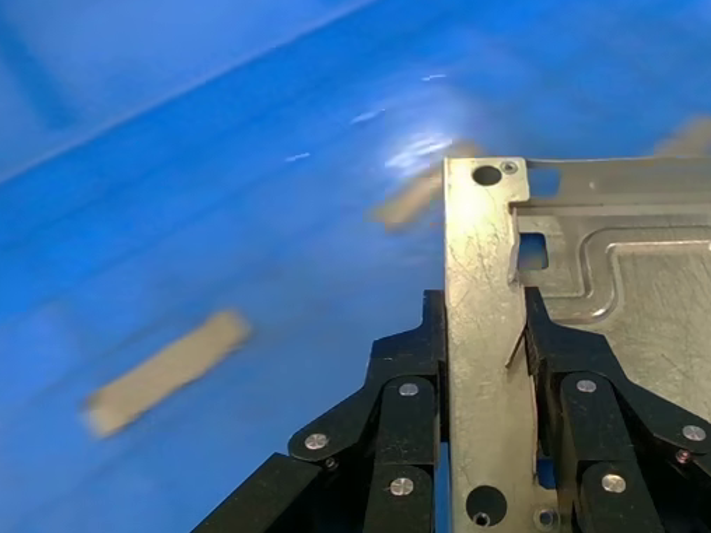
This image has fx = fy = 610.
Q1. Length of the straight line joining the surface at (x=34, y=491) and the surface at (x=77, y=206)? Give it in metres.
A1. 0.128 m

Q2. Give the 3D distance separating the surface at (x=41, y=217) and the surface at (x=336, y=340). Give it in metres.
A2. 0.152 m

Q3. At what distance from the camera does the surface at (x=114, y=336) appear? Give it in metres.
A3. 0.248 m

Q4. How far does the surface at (x=41, y=217) lie from the point of view of this shot? Give it in metres.
A4. 0.291 m

